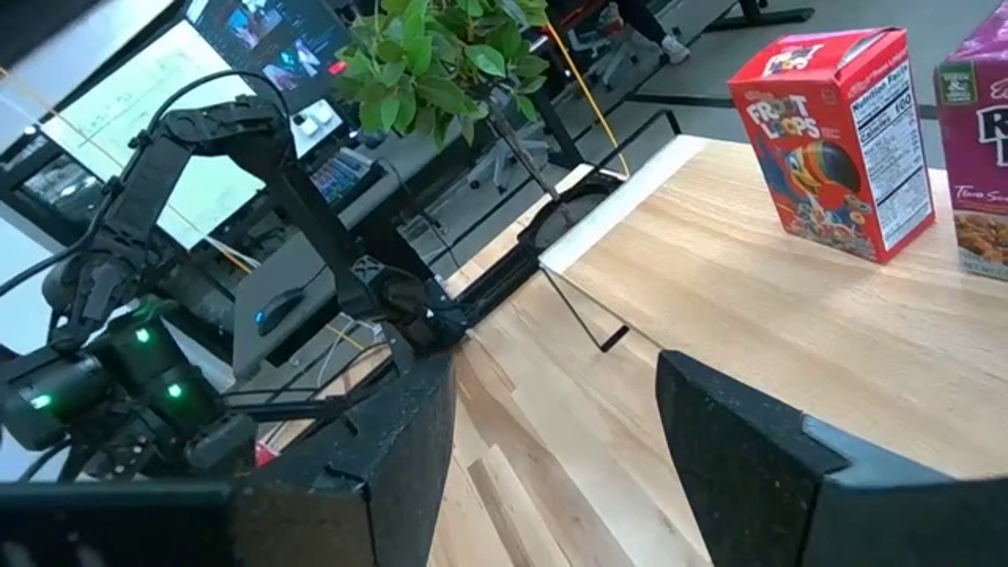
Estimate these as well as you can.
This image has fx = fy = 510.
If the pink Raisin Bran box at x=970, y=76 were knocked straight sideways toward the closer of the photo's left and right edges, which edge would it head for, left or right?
right
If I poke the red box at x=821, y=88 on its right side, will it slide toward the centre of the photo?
yes
